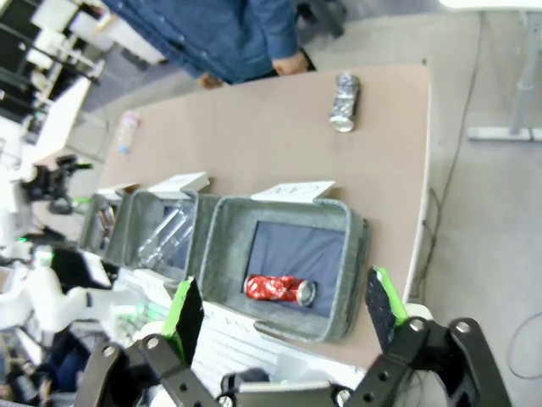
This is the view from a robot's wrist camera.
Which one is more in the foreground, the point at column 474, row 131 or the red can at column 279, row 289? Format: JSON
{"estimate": "red can at column 279, row 289"}

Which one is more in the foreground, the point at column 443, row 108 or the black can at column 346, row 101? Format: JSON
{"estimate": "black can at column 346, row 101"}

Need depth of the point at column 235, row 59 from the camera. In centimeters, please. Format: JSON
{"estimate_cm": 80.4}

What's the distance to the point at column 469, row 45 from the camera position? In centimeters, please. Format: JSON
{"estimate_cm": 128.4}

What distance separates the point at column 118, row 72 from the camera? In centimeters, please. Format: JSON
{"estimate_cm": 354.4}

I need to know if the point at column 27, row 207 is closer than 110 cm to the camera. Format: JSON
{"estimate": true}

